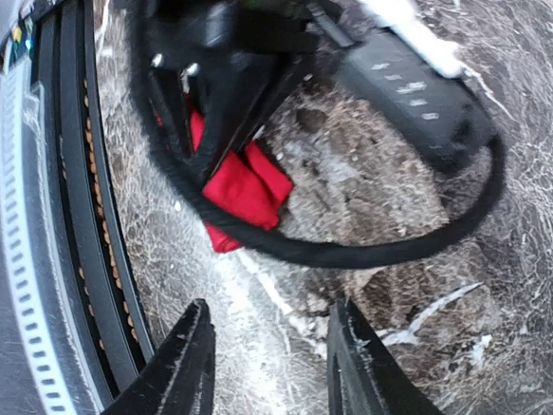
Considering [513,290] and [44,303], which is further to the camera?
[44,303]

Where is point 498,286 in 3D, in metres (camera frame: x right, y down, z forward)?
(0.117, 0.042, 0.141)

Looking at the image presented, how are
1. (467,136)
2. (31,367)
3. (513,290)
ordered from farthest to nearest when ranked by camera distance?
(31,367), (513,290), (467,136)

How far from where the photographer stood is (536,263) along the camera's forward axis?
5.43 inches

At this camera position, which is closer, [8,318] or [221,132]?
[221,132]

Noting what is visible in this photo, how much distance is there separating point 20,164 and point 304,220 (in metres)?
0.232

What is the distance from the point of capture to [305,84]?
0.577 feet

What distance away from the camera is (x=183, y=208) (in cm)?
17.8

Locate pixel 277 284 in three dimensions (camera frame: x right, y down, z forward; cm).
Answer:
(0.1, 3.9, 16.3)

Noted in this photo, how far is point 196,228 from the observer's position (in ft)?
0.575

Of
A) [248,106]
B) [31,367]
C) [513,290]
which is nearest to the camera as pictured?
[248,106]

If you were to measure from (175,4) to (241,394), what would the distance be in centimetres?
18.4

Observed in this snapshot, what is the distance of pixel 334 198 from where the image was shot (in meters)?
0.164

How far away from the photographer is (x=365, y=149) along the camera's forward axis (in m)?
0.165

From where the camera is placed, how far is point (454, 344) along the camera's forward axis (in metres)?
0.141

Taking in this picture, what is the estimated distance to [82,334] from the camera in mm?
178

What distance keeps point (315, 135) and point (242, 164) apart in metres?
0.043

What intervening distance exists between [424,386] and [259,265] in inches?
4.35

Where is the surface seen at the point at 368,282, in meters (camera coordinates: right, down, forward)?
(0.046, 0.037, 0.155)

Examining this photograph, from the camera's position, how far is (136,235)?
0.182 metres

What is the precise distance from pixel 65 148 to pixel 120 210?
76mm

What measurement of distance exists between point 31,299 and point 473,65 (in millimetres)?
339

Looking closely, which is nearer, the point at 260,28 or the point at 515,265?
the point at 260,28
